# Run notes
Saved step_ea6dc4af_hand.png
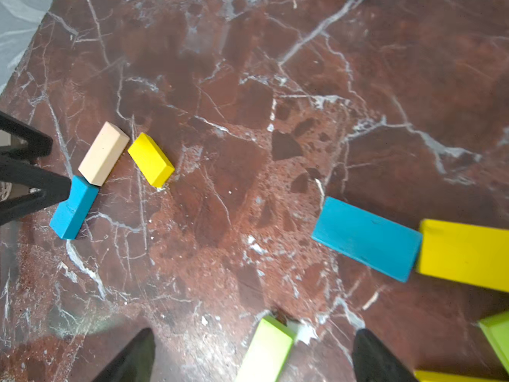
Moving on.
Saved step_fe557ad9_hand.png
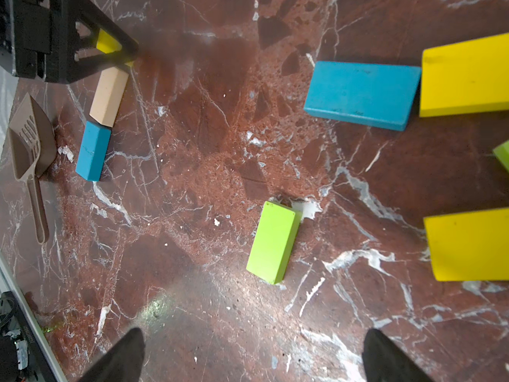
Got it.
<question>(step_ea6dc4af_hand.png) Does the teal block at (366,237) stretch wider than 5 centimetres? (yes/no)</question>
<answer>No.</answer>
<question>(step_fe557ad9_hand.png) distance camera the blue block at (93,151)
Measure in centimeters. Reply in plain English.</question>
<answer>Approximately 29.2 centimetres.</answer>
